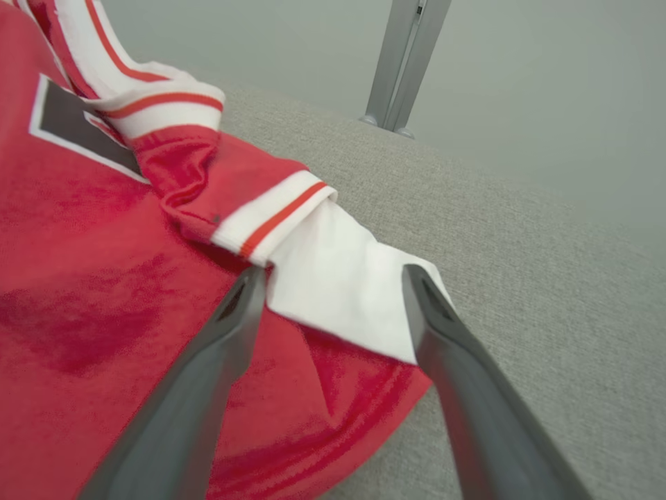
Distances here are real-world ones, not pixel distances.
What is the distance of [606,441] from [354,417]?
11.7 centimetres

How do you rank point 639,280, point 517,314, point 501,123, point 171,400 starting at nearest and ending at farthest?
point 171,400
point 517,314
point 639,280
point 501,123

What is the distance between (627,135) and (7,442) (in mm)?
683

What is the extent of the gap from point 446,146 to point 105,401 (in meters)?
0.60

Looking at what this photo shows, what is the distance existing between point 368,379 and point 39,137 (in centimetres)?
13.3

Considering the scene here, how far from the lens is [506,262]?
0.21m

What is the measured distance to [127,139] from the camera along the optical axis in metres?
0.12

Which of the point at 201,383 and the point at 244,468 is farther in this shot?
the point at 244,468

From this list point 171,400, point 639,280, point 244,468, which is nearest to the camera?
point 171,400

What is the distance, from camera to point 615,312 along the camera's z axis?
199 mm

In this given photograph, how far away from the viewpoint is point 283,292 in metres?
0.12

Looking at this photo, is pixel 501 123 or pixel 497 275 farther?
pixel 501 123

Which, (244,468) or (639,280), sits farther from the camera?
(639,280)

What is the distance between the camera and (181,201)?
10.5cm

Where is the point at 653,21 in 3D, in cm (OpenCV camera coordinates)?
(38.9, -27.7, 40.2)

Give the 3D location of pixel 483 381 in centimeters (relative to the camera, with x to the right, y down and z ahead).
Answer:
(3.0, 2.7, 7.0)

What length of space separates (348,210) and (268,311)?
10.9 cm

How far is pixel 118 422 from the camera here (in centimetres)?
9.1

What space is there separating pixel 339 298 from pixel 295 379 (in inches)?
1.28

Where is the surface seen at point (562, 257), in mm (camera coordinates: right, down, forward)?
(149, 5, 225)

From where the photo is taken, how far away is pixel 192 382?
0.07 meters

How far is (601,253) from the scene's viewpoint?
0.24m

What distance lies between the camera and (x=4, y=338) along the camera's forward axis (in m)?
0.09
